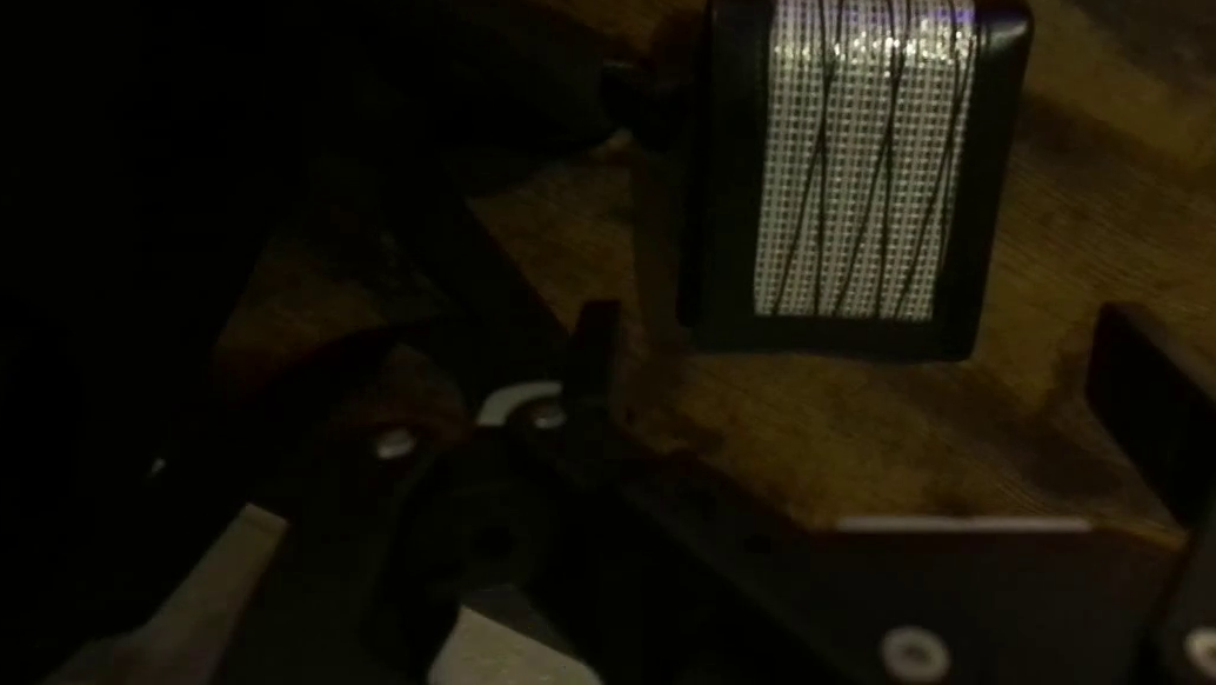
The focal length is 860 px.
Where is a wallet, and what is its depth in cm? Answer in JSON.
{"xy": [856, 167], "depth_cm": 24.8}
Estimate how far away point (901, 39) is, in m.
0.24
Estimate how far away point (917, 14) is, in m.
0.24
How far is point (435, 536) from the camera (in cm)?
11.0
